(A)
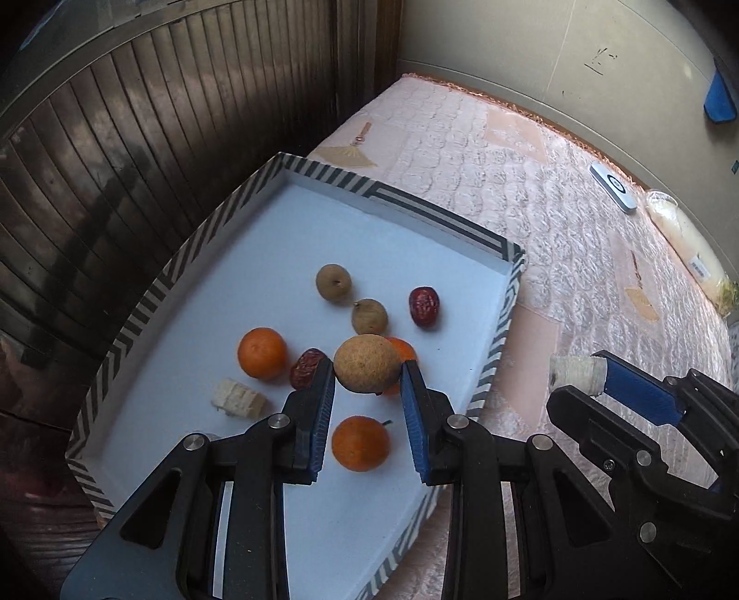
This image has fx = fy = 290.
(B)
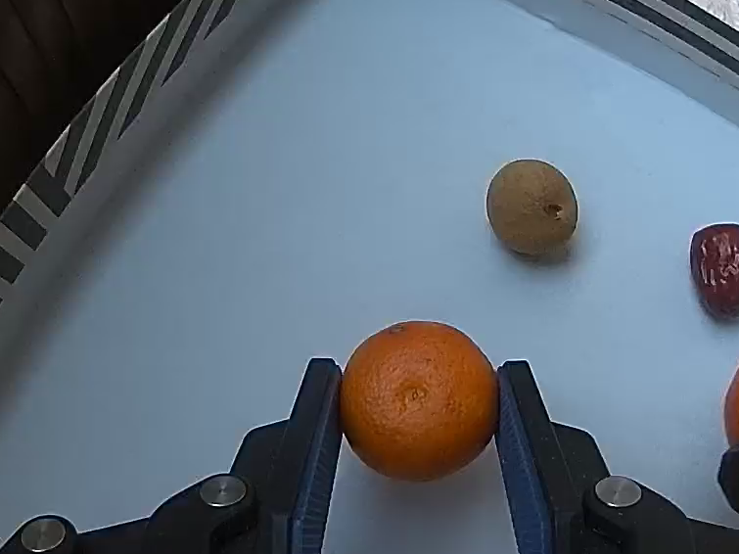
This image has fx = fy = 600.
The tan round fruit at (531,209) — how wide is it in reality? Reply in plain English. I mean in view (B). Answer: About 0.024 m across.
